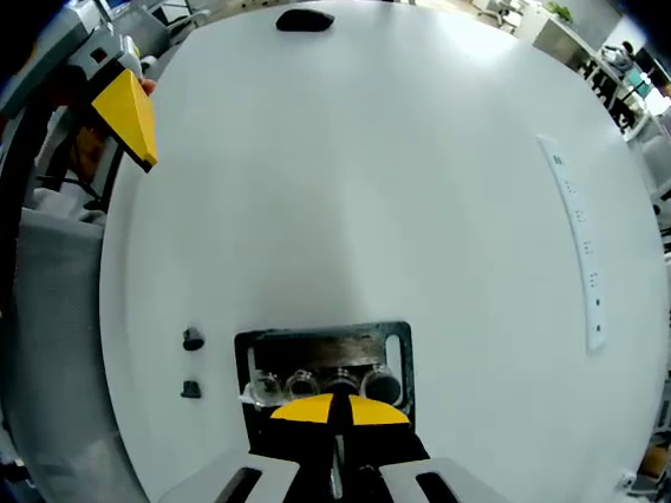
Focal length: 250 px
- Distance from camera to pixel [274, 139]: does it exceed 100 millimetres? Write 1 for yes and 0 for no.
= 1
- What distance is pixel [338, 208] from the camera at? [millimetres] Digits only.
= 207
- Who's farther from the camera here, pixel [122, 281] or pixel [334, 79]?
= pixel [334, 79]
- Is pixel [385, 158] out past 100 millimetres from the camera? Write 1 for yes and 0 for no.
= 1
